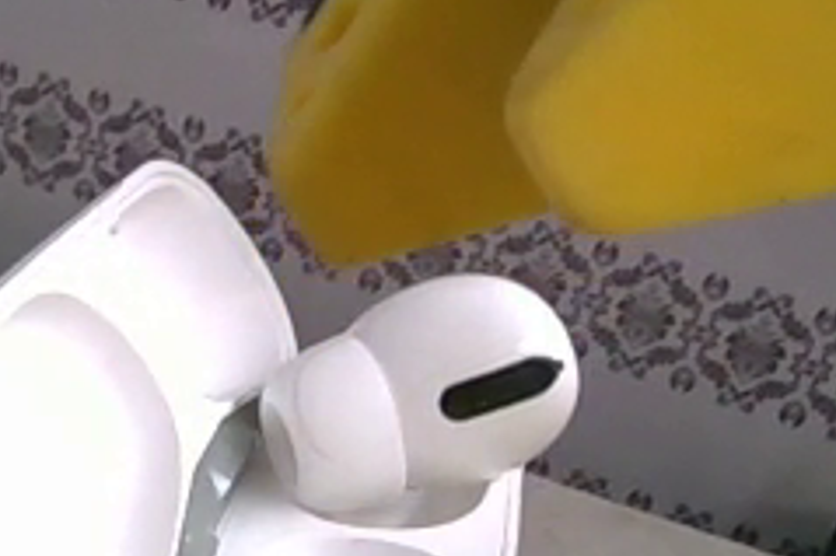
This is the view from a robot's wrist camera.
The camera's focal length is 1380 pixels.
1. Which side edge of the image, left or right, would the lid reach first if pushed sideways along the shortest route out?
Left.
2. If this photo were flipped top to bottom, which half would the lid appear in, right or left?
Left.
